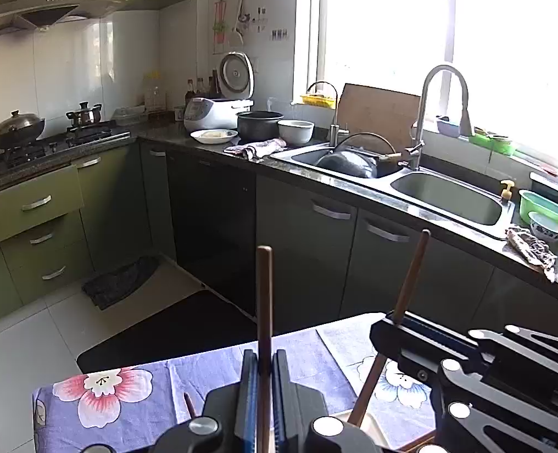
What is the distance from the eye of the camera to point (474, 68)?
1.110 metres

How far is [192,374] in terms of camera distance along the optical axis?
43.8 centimetres

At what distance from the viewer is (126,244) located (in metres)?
1.811

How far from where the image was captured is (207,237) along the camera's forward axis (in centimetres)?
151.3

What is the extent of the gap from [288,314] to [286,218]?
1.329 feet

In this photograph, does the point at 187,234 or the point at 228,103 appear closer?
the point at 228,103

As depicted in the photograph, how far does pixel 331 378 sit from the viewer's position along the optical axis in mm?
446

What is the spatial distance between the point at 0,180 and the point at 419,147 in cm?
172.4

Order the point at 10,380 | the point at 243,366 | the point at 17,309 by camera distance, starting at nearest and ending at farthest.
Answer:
the point at 243,366
the point at 10,380
the point at 17,309

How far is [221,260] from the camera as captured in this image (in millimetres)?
1501

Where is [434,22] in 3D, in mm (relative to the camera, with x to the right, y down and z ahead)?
(663, -904, 1149)

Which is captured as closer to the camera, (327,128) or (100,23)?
(327,128)

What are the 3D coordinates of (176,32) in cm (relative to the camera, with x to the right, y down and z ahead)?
(-65.1, -131.8, 191.3)

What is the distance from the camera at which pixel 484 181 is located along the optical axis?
1105 millimetres

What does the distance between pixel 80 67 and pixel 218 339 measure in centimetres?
184.7

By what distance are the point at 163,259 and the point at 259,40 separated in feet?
4.574

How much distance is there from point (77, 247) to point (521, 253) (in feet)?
6.152

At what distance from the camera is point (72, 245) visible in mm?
1533

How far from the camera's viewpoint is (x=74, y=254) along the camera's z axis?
1563 mm

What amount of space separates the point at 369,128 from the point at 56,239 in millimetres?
1564

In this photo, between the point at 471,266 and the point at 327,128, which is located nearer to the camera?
the point at 471,266

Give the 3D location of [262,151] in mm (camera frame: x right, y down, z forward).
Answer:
(-58, -270, 1195)

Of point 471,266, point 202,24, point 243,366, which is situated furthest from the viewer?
point 202,24
